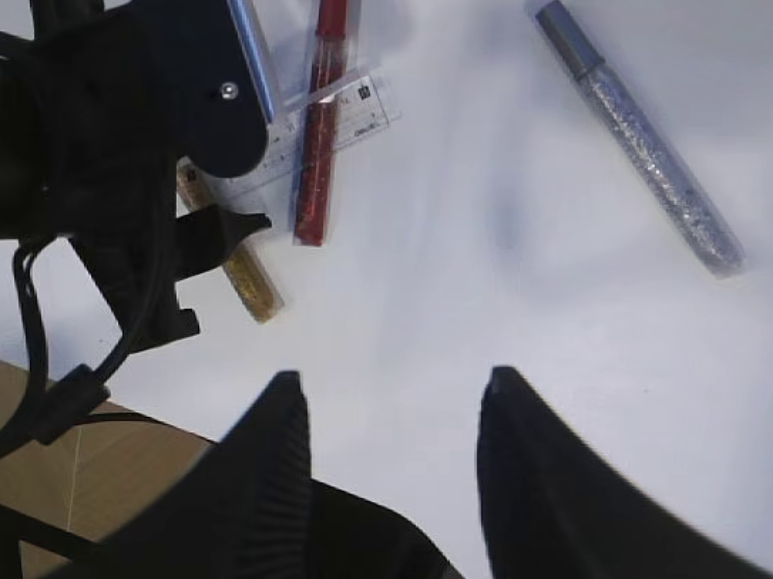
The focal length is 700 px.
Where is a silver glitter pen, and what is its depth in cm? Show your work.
Location: (642, 141)
Opposite edges: (543, 3), (735, 272)
Span in the image = √((735 - 543)² + (272 - 3)²) = 330 px
True span ≈ 13.1 cm
Depth = focal length × true span / span in the image = 700 × 13.1 / 330 = 27.8 cm
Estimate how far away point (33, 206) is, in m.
0.207
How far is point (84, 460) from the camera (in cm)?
152.3
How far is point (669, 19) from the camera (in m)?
0.279
